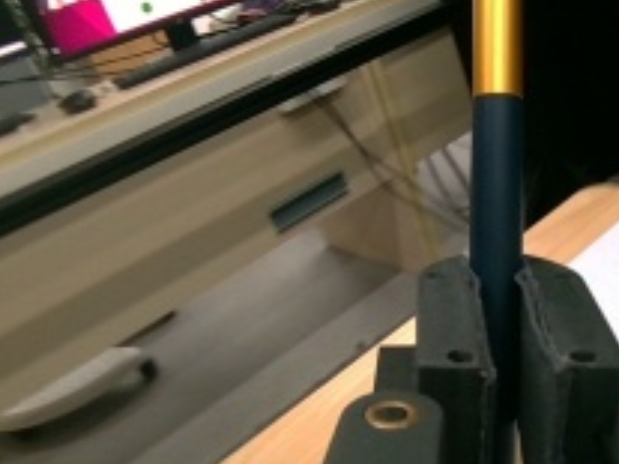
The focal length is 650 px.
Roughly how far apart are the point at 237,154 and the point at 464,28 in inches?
20.89

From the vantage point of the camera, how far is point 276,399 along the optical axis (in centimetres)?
157.1

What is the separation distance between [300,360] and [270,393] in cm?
12.1

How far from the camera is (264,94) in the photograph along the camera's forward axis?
1099 millimetres

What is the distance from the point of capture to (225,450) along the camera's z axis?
148.2cm

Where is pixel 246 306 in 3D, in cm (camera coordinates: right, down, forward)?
(-18.6, 23.5, 207.7)

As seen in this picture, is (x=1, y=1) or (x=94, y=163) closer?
(x=94, y=163)

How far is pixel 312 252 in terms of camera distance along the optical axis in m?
2.249

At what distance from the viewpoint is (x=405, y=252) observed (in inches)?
71.47

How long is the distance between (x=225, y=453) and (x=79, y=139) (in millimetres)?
730

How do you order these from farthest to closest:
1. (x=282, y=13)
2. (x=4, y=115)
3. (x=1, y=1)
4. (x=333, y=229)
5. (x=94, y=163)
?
(x=333, y=229) > (x=4, y=115) > (x=282, y=13) > (x=1, y=1) > (x=94, y=163)

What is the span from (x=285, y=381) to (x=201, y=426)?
0.221 meters

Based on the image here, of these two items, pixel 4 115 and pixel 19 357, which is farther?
pixel 4 115

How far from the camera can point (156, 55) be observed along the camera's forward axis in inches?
69.03

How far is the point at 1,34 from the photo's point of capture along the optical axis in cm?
155.0

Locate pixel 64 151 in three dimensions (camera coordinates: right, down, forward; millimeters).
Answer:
(-400, -132, 1188)

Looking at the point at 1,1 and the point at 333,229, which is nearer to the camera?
the point at 1,1

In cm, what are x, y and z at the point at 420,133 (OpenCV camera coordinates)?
(28.2, -24.8, 163.4)

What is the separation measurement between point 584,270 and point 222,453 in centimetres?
119.1

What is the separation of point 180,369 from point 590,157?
123.5 centimetres

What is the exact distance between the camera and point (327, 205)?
5.130 ft

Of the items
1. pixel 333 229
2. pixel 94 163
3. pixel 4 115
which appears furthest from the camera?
pixel 333 229

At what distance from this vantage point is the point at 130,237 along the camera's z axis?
4.473 ft
